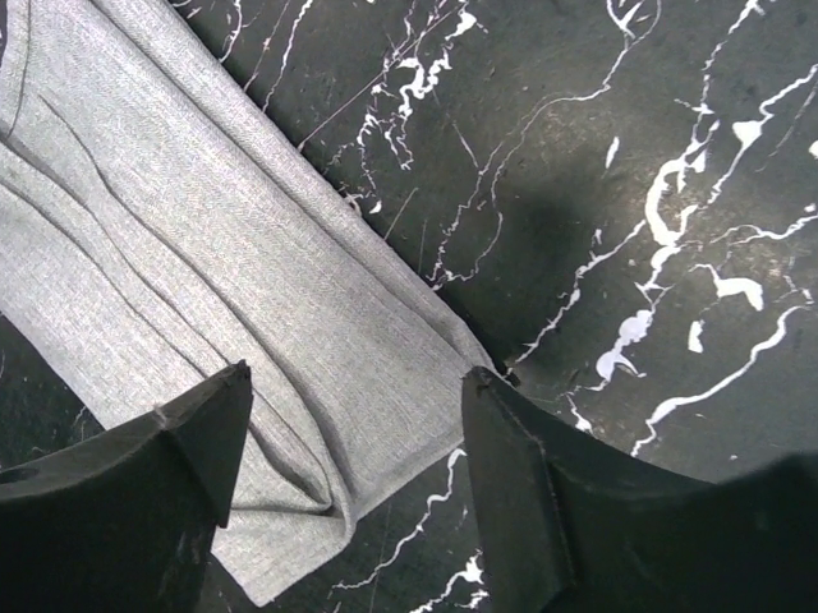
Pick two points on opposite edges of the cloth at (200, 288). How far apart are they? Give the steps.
Real span ≈ 25.3 cm
Endpoints: (3, 70), (388, 495)
Span in pixels = √((388 − 3)² + (495 − 70)²) = 573 px
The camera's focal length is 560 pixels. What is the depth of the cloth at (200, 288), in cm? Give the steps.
Depth = focal length × real span / span in pixels = 560 × 25.3 / 573 = 24.7 cm
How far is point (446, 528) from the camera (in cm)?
23.5
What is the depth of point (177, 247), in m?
0.245
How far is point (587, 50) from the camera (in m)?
0.180
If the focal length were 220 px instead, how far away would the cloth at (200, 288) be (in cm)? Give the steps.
Depth = focal length × real span / span in pixels = 220 × 25.3 / 573 = 9.7 cm
